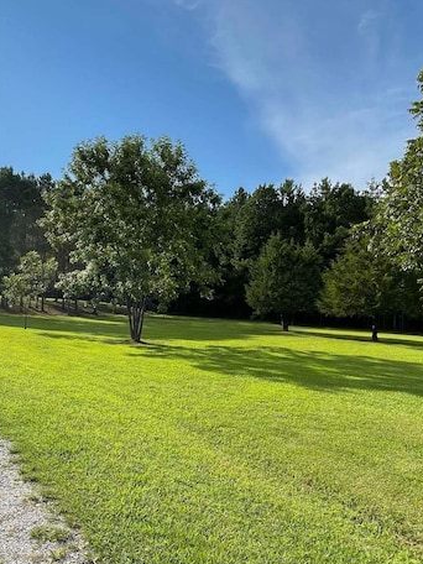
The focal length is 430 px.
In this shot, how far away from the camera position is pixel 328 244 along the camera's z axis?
157ft

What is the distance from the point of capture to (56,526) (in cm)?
364

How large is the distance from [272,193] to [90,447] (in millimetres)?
55089

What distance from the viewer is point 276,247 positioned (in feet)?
124

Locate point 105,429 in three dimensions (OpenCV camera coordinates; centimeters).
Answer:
(-169, 234, 650)

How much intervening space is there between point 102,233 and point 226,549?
17349 mm

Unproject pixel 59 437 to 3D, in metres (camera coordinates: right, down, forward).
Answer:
(-2.25, 2.29, 5.96)

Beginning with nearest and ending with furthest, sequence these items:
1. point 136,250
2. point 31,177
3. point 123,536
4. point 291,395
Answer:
point 123,536, point 291,395, point 136,250, point 31,177

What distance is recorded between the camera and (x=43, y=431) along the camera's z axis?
616 cm

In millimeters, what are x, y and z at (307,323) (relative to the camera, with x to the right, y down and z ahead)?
(10438, 4942, 51107)

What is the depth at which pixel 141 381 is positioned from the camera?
35.8 feet

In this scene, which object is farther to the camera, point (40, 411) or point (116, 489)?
point (40, 411)

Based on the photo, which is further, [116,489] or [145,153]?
[145,153]

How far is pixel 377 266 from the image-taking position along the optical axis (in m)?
31.2

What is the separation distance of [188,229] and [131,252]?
314 cm

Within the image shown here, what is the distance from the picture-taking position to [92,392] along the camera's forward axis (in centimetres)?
914

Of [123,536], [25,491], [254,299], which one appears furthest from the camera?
[254,299]

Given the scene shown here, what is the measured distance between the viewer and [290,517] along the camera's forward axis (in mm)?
4221

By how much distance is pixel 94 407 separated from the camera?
25.7 ft

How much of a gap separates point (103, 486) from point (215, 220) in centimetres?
1927

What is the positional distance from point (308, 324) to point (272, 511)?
47.2 m

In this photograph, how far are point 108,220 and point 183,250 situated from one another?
12.0 ft

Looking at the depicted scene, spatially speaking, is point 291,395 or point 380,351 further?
point 380,351
